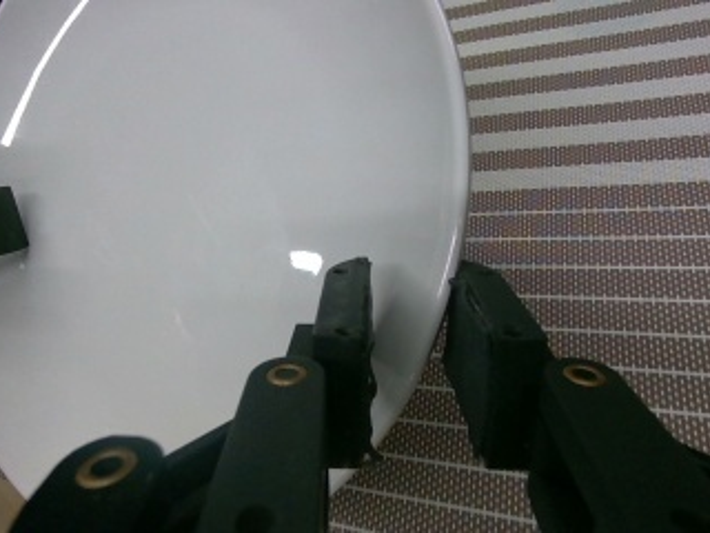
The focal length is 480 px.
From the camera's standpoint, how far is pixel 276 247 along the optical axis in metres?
0.135

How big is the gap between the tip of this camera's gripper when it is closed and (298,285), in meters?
0.031

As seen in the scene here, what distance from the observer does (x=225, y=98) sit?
0.152 m

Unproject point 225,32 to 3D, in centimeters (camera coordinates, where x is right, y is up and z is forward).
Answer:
(-4.1, 7.4, 15.2)

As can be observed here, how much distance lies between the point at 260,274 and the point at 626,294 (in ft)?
0.420

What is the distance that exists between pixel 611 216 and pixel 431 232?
12.3cm

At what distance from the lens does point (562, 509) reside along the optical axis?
64mm

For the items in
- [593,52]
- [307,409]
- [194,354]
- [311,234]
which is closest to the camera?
[307,409]

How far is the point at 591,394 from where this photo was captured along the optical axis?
6.4 cm

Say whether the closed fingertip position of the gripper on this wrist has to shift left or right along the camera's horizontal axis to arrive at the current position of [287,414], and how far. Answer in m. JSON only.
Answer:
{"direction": "left", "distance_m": 0.020}

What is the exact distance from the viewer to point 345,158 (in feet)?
0.395

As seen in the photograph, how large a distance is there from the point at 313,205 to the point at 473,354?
0.211ft

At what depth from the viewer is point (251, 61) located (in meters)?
0.145

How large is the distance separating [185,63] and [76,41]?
2.12 inches

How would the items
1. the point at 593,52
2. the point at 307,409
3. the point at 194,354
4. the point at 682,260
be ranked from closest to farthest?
the point at 307,409, the point at 194,354, the point at 682,260, the point at 593,52

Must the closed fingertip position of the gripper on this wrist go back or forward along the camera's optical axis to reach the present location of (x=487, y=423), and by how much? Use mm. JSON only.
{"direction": "back", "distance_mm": 37}

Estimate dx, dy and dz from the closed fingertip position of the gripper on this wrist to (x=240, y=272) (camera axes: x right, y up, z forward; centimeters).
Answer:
(-4.5, 0.5, 3.0)

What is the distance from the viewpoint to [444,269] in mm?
90

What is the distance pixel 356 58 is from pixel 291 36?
2.7 centimetres

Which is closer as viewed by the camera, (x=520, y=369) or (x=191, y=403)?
(x=520, y=369)

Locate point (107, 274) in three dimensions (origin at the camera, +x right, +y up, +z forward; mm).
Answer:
(-87, -3, 171)

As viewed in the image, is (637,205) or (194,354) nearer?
(194,354)

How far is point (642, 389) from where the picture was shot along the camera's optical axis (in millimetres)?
153

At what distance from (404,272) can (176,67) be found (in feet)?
0.389

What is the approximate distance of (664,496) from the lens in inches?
1.89

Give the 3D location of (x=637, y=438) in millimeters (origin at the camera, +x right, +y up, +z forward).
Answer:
(34, -20, 56)

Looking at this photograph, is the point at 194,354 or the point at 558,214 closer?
the point at 194,354
